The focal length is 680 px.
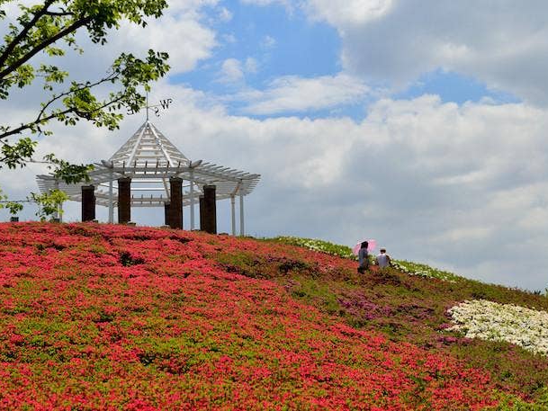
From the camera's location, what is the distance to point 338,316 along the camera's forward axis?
19.5 meters

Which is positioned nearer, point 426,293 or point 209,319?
point 209,319

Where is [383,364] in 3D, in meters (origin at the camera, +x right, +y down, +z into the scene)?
(2.48, 3.59, 15.44)

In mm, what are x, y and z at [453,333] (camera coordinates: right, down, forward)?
(5082, 3627, 19430)

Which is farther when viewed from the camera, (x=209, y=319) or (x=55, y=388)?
(x=209, y=319)

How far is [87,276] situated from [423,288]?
12838mm

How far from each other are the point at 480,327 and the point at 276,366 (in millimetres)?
8471

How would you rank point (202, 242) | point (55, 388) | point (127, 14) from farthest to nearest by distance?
point (202, 242), point (127, 14), point (55, 388)

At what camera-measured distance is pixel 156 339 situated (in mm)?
14668

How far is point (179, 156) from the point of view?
43129mm

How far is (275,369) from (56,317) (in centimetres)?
521

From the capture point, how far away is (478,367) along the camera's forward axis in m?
16.1

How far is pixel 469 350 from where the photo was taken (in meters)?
17.5

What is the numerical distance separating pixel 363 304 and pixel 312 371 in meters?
7.39

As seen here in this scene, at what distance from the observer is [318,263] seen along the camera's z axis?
26962 millimetres

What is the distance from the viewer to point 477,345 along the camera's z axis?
18.1m

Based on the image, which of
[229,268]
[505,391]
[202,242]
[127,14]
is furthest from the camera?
[202,242]

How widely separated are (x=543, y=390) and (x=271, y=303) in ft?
24.3

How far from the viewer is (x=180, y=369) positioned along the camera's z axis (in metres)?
13.5

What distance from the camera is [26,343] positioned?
554 inches

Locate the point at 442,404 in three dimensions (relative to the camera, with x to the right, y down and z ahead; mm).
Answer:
(3339, 3947, 13586)

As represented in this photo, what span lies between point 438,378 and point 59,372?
8.02 meters

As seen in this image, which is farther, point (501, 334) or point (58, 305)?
point (501, 334)
